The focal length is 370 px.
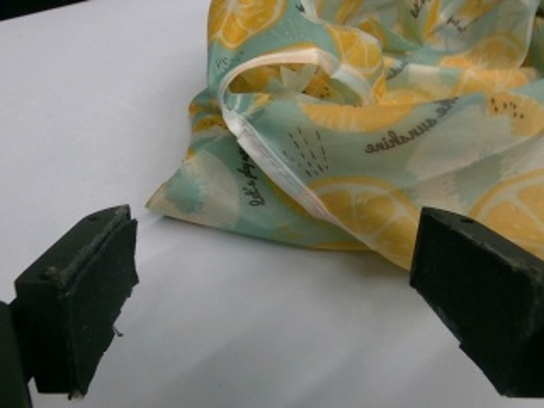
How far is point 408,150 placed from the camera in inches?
4.64

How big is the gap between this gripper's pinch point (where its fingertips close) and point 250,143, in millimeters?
32

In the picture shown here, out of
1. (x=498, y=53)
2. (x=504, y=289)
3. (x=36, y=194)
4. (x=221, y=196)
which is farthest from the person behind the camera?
(x=498, y=53)

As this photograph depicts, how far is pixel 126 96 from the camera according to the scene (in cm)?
23.5

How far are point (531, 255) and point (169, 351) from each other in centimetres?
11.1

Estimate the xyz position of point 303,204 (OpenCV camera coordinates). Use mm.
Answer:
(11, 0, 133)

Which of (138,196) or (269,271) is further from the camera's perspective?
(138,196)

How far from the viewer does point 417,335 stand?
138 mm

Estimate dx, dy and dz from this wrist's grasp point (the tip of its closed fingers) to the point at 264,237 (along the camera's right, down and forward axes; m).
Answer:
(-0.003, 0.006, 0.039)

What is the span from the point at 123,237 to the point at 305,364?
80mm

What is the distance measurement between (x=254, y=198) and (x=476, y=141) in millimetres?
77

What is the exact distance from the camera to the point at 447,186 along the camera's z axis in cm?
12.0

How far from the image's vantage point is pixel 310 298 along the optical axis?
0.14 meters

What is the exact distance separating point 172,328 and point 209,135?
0.09m

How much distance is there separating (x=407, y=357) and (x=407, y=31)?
212 millimetres

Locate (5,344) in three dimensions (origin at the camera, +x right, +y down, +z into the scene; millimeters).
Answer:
(-41, 22, 53)

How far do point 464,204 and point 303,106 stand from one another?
0.198 ft

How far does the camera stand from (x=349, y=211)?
5.07 inches

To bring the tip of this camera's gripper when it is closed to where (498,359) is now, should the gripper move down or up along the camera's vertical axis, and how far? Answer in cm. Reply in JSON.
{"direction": "down", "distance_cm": 2.2}

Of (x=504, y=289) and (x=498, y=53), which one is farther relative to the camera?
(x=498, y=53)

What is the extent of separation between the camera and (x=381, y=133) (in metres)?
0.12

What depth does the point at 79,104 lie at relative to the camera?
228 mm

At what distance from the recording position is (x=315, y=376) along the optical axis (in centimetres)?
12.6

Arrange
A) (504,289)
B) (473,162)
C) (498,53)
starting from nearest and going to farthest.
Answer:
(504,289) < (473,162) < (498,53)

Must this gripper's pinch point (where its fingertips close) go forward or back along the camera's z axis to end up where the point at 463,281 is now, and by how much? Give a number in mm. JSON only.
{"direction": "back", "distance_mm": 34}

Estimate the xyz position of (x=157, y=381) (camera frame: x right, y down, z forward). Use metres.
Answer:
(-0.039, 0.060, 0.122)

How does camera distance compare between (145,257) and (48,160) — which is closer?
(145,257)
